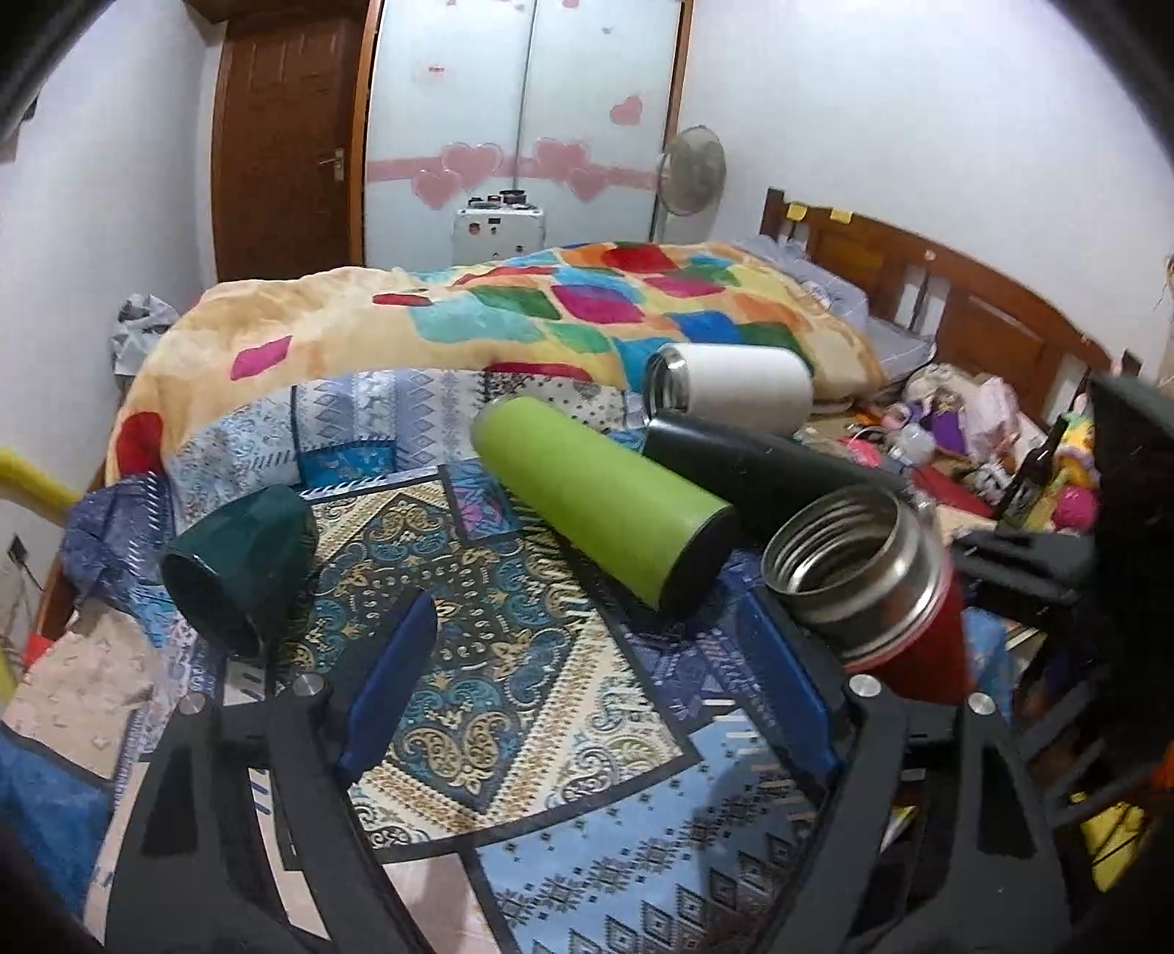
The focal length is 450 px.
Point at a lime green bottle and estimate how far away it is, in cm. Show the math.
Pixel: (602, 507)
Edges: (567, 539), (633, 450)
Size in pixels = sqrt((633 - 567)^2 + (539 - 450)^2) = 111 px
Real size: about 6.0 cm
Distance from the camera = focal length * real size / size in pixels = 450 * 6.0 / 111 = 24.3 cm
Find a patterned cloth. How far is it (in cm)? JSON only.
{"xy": [514, 661], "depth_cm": 19.9}
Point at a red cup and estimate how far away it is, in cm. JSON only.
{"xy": [866, 580], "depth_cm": 10.7}
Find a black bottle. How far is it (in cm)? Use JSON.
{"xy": [764, 470], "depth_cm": 25.5}
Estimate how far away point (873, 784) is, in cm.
4.5
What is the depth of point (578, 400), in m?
0.572
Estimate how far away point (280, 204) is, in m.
1.693
